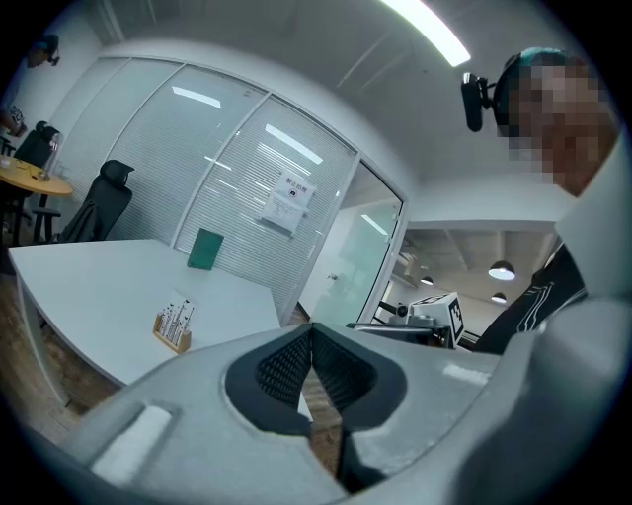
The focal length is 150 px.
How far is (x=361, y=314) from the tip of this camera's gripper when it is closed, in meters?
1.830

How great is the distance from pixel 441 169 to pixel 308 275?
2614 mm

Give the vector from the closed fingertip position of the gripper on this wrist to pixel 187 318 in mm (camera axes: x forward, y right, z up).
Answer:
(171, -322, -112)

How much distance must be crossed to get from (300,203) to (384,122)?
186.7cm

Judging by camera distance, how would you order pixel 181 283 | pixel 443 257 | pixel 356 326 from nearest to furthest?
pixel 356 326, pixel 181 283, pixel 443 257

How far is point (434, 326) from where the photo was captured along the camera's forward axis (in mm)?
149

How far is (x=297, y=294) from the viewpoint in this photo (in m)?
1.318

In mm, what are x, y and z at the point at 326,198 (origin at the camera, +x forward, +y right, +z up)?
(1365, 107, 497)

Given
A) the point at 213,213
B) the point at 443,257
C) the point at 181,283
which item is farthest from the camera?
the point at 443,257

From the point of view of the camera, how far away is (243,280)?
1057 mm

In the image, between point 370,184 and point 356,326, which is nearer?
point 356,326

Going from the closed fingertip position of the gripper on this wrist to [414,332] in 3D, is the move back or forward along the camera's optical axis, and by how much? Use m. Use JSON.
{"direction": "forward", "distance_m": 0.027}

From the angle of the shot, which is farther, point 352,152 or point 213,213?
point 352,152

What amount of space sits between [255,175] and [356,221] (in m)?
1.538

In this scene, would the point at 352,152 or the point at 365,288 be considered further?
the point at 365,288

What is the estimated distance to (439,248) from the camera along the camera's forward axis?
11.608ft

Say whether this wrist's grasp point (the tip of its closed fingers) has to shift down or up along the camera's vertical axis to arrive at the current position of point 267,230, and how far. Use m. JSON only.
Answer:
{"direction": "up", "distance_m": 0.222}

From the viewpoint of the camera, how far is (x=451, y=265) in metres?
3.510

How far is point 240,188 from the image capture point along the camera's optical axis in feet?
3.498

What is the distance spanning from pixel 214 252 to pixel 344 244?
5.964 ft

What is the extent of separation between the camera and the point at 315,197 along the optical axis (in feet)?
4.334

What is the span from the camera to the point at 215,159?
3.106ft

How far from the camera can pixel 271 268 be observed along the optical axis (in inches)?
47.76

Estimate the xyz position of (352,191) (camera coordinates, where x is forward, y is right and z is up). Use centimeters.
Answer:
(181.3, 47.5, 76.3)

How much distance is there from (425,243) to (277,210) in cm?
446.9

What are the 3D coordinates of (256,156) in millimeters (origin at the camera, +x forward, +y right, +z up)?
(1083, -494, 798)

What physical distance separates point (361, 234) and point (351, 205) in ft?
1.469
